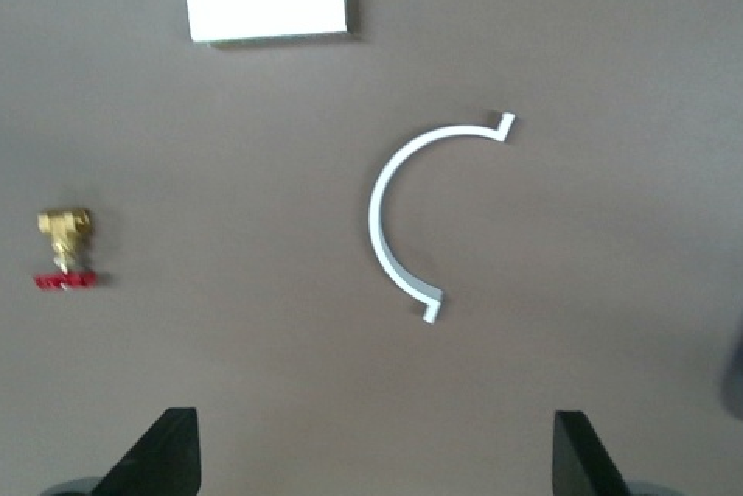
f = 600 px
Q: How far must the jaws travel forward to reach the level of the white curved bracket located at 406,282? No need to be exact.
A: The axial distance from the jaws to the white curved bracket located at 406,282 is 15in.
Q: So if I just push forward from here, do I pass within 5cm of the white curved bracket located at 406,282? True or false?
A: True
